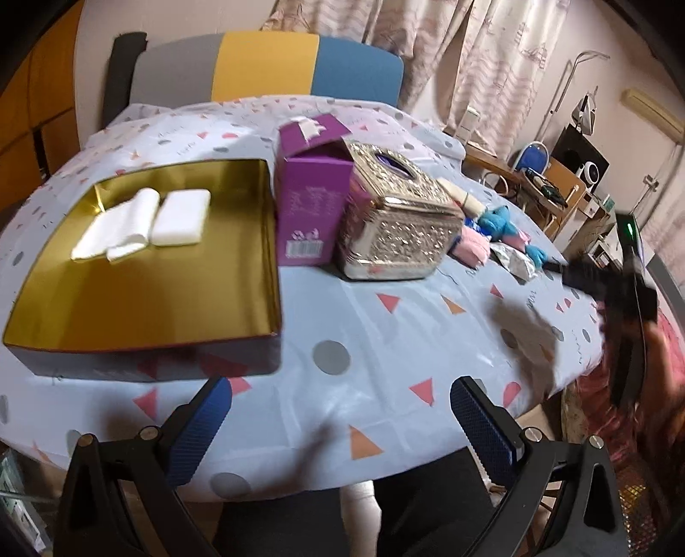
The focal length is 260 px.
**Not the pixel distance, the real one: how far is the tabletop seen at (385, 342) from the ornate silver tissue box seen at (397, 223)? Reply in plain English.**
Straight-line distance, the tabletop seen at (385, 342) to the ornate silver tissue box seen at (397, 223): 109 millimetres.

**Please compare point (284, 189) and the tabletop seen at (385, 342) and say which is nearer to the camera. Use a full sentence.**
Looking at point (284, 189) and the tabletop seen at (385, 342), the camera sits closer to point (284, 189).

**Is the gap between the camera and the ornate silver tissue box seen at (397, 223) smaller than 600 millimetres? Write 1 for yes and 0 for no.**
1

